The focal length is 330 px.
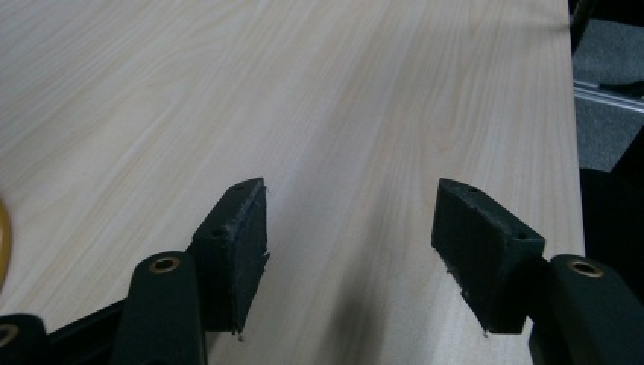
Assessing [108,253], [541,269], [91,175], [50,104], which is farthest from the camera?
[50,104]

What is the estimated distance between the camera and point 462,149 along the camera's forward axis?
0.593 ft

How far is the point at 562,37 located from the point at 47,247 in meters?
0.343

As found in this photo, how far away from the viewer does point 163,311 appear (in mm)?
55

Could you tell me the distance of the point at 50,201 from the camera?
0.531ft

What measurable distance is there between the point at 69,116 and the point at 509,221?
23.1cm

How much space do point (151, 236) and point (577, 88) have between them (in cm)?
153.4

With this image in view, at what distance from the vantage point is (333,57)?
0.733 ft

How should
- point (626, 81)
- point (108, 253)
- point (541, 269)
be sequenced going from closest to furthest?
point (541, 269)
point (108, 253)
point (626, 81)

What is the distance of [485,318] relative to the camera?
0.252 ft

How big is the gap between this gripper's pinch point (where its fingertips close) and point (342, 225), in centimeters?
4.4

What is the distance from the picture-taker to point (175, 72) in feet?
0.705

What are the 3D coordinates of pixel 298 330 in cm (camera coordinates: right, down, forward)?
(-0.9, 5.9, 13.1)

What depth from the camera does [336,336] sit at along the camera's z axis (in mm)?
129

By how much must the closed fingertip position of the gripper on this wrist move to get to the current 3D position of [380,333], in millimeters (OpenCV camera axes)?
(13, 52, 16)

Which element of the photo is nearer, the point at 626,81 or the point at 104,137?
the point at 104,137

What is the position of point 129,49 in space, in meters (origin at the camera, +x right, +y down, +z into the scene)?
(-0.134, -0.093, 0.228)

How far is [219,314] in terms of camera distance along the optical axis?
0.074 metres

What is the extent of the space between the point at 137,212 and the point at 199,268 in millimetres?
108

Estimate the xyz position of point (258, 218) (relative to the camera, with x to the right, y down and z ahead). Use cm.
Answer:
(-1.7, 1.0, 9.1)

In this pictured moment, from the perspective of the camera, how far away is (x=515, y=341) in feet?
0.413

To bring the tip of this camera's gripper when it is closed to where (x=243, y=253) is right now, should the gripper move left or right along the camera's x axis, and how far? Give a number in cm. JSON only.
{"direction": "left", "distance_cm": 2.8}

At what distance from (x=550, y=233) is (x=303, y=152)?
0.416 ft

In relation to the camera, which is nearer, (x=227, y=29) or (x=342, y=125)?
(x=342, y=125)

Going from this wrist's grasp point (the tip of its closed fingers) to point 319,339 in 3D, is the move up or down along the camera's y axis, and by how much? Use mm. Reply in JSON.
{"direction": "down", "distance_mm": 54}

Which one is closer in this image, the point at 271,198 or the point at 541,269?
the point at 541,269

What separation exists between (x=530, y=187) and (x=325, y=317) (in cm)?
12.2
